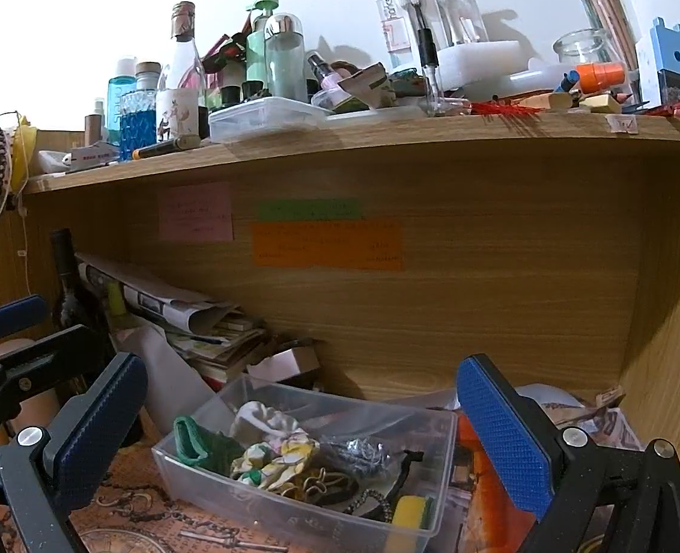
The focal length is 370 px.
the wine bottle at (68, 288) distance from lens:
35.9 centimeters
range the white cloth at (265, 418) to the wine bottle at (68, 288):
28.2 centimeters
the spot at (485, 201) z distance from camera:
40.7 centimeters
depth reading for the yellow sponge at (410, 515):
27.3 centimeters
